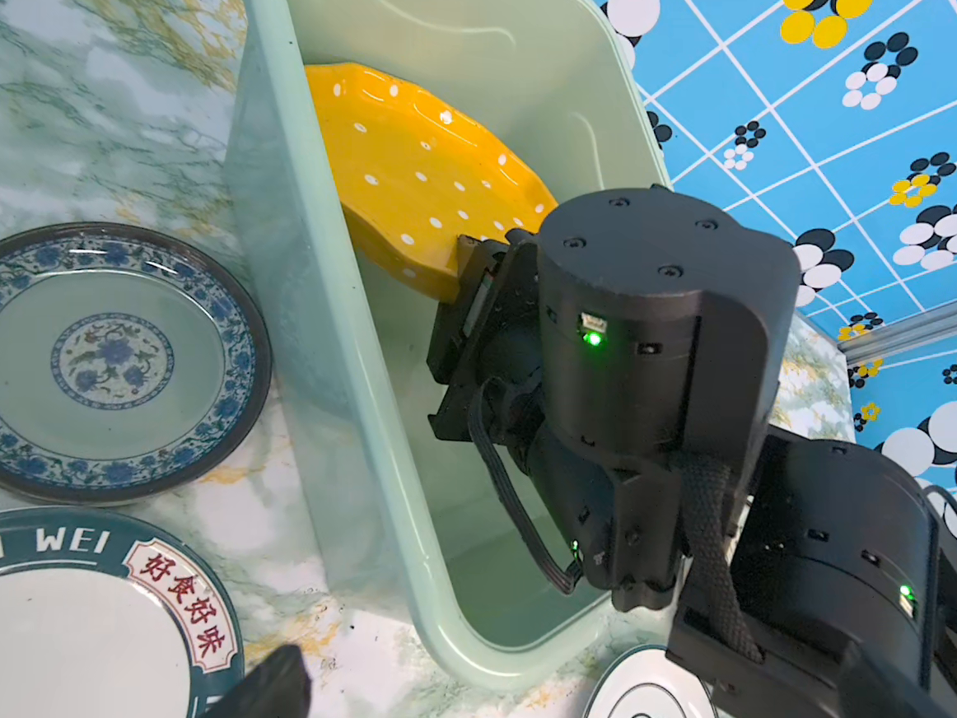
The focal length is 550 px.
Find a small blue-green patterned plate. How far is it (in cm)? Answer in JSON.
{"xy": [88, 343], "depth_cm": 31.3}
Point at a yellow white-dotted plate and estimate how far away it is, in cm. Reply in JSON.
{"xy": [434, 182], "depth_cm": 35.5}
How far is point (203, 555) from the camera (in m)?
0.324
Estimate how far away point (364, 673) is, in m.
0.359
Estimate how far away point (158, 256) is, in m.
0.342
